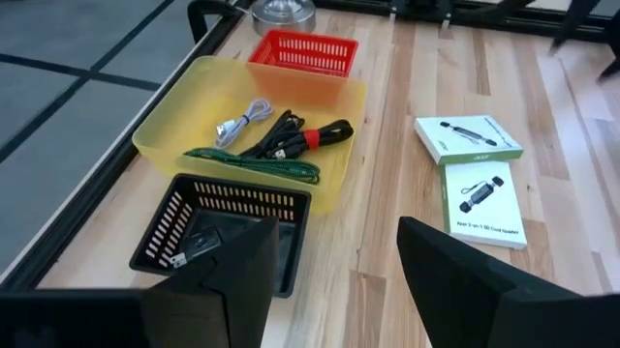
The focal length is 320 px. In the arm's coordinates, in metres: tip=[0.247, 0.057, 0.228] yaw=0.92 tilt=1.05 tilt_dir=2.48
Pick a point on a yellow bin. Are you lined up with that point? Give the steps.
Yellow bin: at (209, 97)
Where the gripper would land if it went straight down: below the picture
Offset right in the picture ≈ -0.166 m
Offset up in the picture ≈ 0.353 m
Picture right, in the arm's axes = (cos(yaw), sin(yaw)) = (cos(0.92), sin(0.92)) = (0.606, 0.796)
Picture up, in the arm's axes = (-sin(yaw), cos(yaw)) = (-0.796, 0.606)
Move = offset right * picture right + offset up * picture up = -0.166 * (0.606, 0.796) + 0.353 * (-0.796, 0.606) = (-0.382, 0.082) m
New position = tip + move = (0.247, 0.057) + (-0.382, 0.082) = (-0.135, 0.139) m
Distance to move = sqrt((-0.382)^2 + 0.082^2) = 0.391 m
Lined up (within 0.02 m)? 0.391 >= 0.02, so no
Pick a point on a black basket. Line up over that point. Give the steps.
Black basket: at (207, 203)
Where the gripper would land if it went straight down: below the picture
Offset right in the picture ≈ -0.130 m
Offset up in the picture ≈ 0.157 m
Picture right, in the arm's axes = (cos(yaw), sin(yaw)) = (cos(0.92), sin(0.92)) = (0.606, 0.796)
Picture up, in the arm's axes = (-sin(yaw), cos(yaw)) = (-0.796, 0.606)
Move = offset right * picture right + offset up * picture up = -0.130 * (0.606, 0.796) + 0.157 * (-0.796, 0.606) = (-0.204, -0.008) m
New position = tip + move = (0.247, 0.057) + (-0.204, -0.008) = (0.043, 0.049) m
Distance to move = sqrt((-0.204)^2 + (-0.008)^2) = 0.204 m
Already lined up (within 0.02 m)? 0.204 >= 0.02, so no
